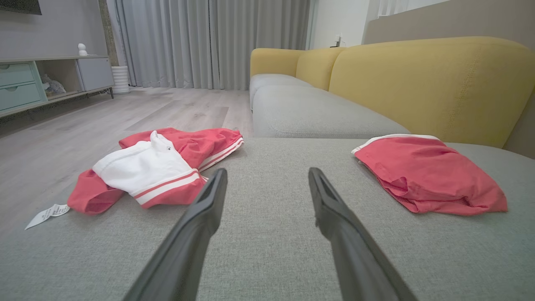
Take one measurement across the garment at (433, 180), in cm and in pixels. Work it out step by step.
True size: about 18.2 cm
Edges: (377, 137), (477, 214)
Size in the image = sqrt((477 - 377)^2 + (214 - 137)^2) = 126 px
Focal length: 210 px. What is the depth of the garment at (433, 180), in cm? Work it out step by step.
Depth = focal length * true size / size in the image = 210 * 18.2 / 126 = 30.3 cm
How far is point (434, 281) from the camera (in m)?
0.190
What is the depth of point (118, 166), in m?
0.273
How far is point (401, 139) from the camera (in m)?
0.347
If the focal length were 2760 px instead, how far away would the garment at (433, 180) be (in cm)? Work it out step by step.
Depth = focal length * true size / size in the image = 2760 * 18.2 / 126 = 398.7 cm
